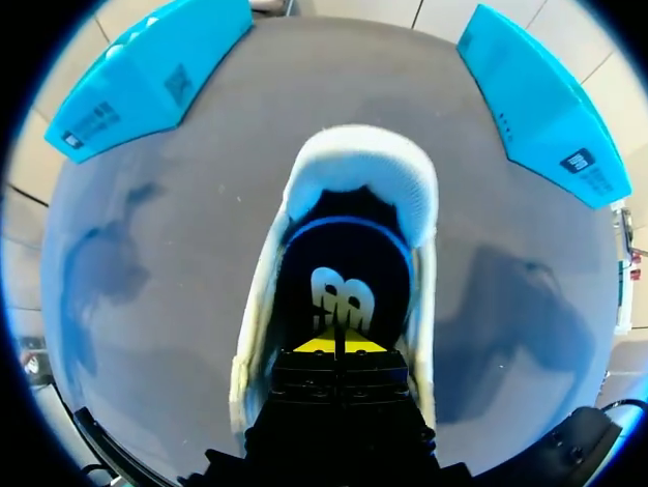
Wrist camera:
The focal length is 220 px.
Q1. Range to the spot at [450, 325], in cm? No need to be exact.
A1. Depth: 15 centimetres.

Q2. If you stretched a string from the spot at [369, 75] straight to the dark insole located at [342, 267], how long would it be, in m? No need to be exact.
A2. Just about 0.25 metres.

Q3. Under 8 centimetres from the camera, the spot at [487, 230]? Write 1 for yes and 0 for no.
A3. 0

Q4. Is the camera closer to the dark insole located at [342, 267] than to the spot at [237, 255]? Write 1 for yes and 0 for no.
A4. 1

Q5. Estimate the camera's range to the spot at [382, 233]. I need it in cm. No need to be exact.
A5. Roughly 7 centimetres.

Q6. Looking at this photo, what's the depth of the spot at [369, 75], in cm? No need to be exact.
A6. 21 centimetres from the camera.

